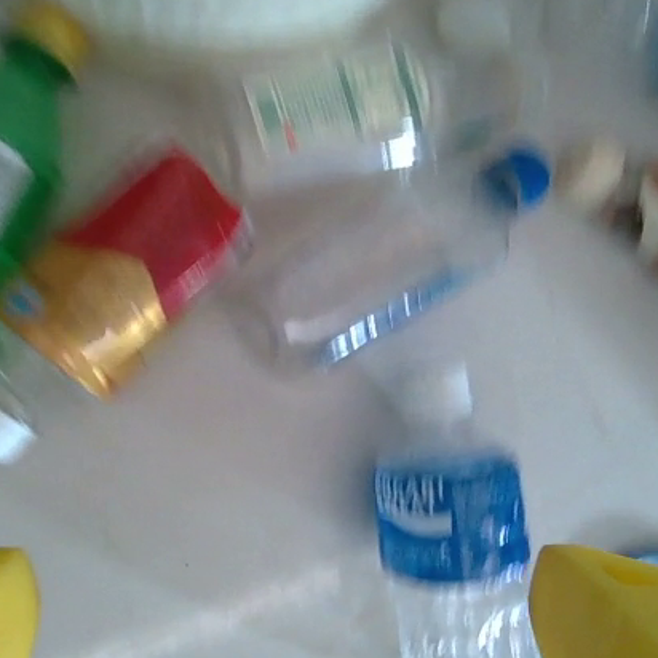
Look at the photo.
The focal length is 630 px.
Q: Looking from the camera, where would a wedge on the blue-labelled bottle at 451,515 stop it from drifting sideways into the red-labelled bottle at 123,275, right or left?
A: left
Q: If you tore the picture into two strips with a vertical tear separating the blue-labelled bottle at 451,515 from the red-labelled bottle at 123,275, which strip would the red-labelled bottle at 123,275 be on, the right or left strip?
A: left
